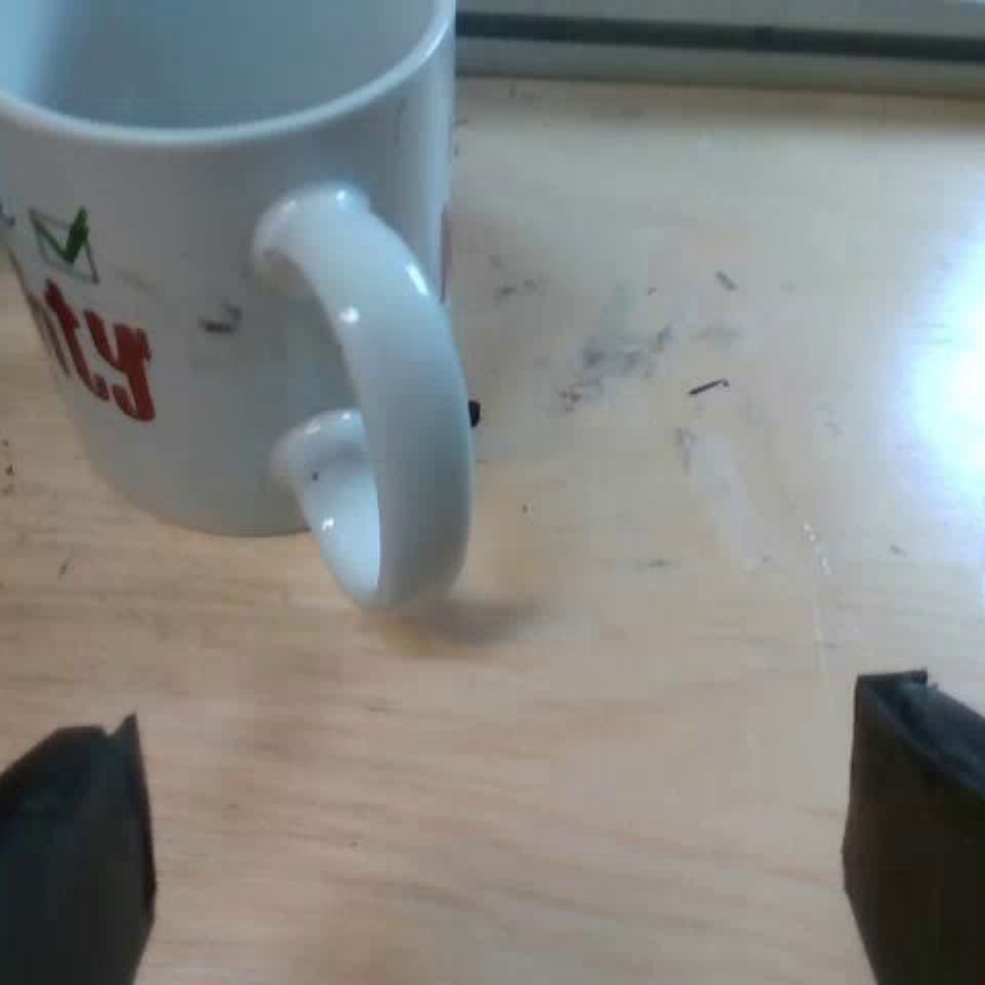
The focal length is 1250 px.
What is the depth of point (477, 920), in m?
0.205
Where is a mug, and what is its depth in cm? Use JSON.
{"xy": [185, 267], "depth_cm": 19.7}
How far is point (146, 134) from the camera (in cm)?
18.1
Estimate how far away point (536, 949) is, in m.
0.203
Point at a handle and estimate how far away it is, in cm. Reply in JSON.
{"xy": [392, 411], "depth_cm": 18.3}
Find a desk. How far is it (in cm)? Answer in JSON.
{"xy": [721, 411], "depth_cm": 27.9}
